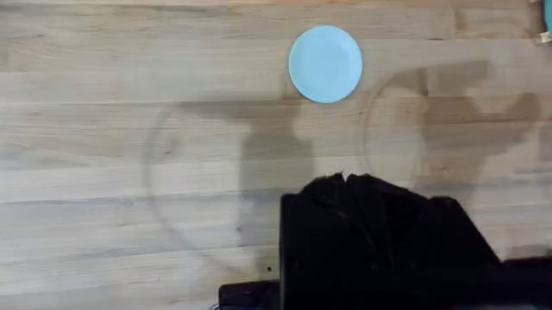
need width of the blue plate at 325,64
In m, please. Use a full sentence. In reality, the blue plate at 325,64 is 0.116 metres wide.
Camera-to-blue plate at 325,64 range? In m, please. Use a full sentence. Measured from the camera, the blue plate at 325,64 is 0.480 metres away.
